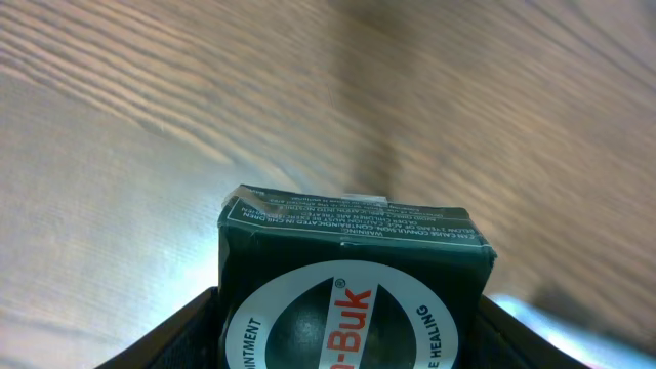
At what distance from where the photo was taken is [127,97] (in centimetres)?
25.5

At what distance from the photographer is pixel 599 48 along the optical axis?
0.879ft

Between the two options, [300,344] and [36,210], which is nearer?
[300,344]

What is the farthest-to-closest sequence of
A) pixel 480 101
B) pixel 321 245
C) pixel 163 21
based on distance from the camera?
pixel 480 101, pixel 163 21, pixel 321 245

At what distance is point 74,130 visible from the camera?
257 mm

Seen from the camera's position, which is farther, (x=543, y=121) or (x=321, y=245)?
(x=543, y=121)

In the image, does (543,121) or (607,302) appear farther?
(607,302)

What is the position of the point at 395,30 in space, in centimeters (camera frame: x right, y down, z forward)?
(5.0, -12.0, 25.8)

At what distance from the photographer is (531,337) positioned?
0.064 m

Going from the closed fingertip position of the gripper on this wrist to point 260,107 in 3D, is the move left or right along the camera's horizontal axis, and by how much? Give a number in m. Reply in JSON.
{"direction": "left", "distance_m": 0.054}

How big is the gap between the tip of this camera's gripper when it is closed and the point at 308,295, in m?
0.025

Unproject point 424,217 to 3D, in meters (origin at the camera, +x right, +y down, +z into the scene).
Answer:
(0.022, 0.008, 0.079)

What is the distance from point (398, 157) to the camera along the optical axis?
0.274 metres

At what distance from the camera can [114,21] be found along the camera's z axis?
0.806ft

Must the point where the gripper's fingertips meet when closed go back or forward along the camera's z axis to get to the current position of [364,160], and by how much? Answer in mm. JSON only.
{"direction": "forward", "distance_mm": 177}

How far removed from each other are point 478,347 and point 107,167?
287 millimetres

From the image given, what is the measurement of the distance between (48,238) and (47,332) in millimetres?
85

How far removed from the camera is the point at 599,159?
283 mm

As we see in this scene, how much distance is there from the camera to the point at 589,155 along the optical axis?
282 millimetres

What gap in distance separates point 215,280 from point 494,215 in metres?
0.246

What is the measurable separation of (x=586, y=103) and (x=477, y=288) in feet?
0.939

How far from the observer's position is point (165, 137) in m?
0.261

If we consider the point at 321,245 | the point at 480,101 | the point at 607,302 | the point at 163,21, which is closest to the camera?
the point at 321,245

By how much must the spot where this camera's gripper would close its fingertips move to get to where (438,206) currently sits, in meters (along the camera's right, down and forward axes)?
(0.092, -0.016, 0.187)

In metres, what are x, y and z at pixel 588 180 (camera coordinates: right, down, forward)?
(0.224, -0.004, 0.286)

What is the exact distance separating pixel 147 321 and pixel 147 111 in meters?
0.178

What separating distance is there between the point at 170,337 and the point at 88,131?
25.9 centimetres
